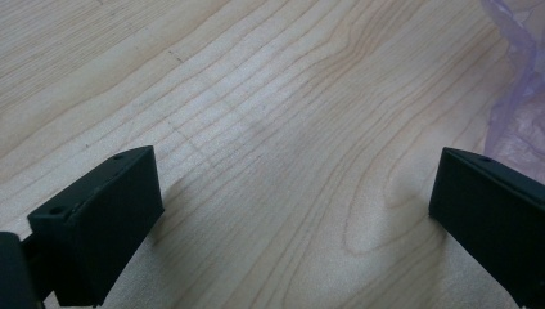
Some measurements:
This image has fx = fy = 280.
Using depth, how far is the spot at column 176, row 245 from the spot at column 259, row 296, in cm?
About 3.2 cm.

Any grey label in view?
No.

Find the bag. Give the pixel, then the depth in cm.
column 518, row 97, 11.6 cm

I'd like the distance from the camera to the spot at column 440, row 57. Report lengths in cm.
About 12.5 cm.

